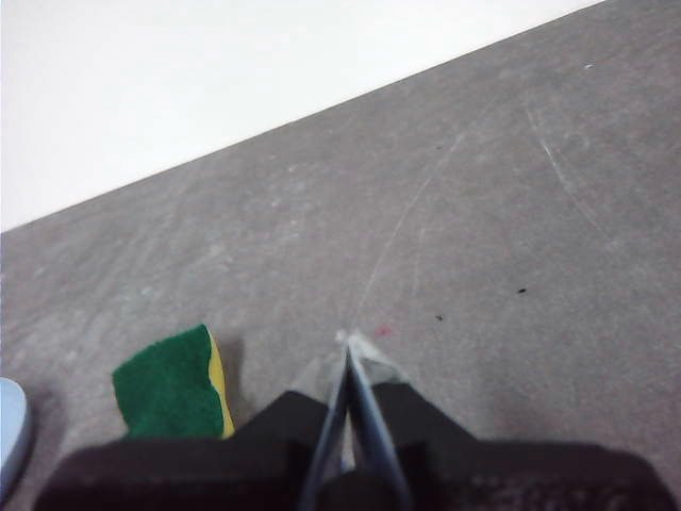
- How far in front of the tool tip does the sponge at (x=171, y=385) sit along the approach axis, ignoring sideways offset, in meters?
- I'd say 0.125 meters.
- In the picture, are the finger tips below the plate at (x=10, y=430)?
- No.
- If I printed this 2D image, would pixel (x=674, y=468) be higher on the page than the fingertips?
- No.
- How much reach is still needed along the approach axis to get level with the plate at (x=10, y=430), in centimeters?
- Approx. 15.7 centimeters.
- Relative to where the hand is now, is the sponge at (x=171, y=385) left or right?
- Left, that's it.
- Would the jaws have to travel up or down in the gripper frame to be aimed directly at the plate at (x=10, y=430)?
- For pointing at the plate at (x=10, y=430), the required vertical shift in the gripper's frame is down.
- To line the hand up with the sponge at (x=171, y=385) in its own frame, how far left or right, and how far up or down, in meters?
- The gripper should go 0.106 meters to the left and 0.106 meters down.
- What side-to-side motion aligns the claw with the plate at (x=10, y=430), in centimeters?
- 24.1 centimeters to the left, approximately.
